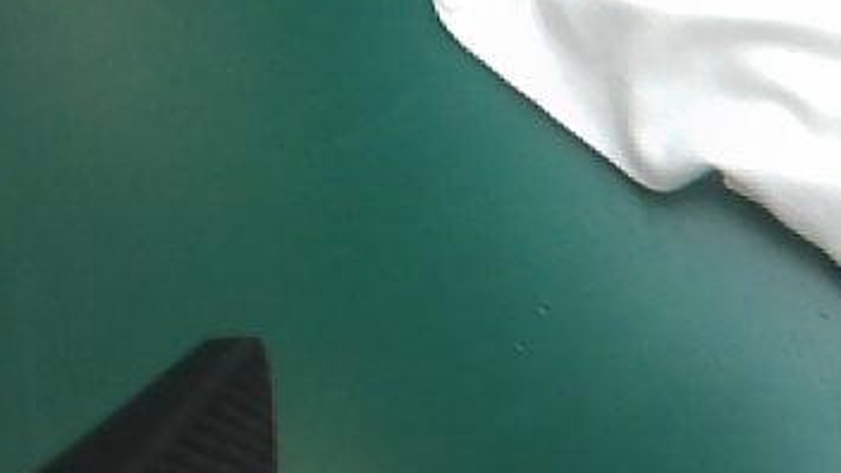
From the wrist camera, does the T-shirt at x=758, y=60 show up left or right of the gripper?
Right
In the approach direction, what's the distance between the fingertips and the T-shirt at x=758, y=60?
0.258 meters
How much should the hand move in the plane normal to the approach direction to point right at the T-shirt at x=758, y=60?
0.058 meters right, then 0.048 meters down
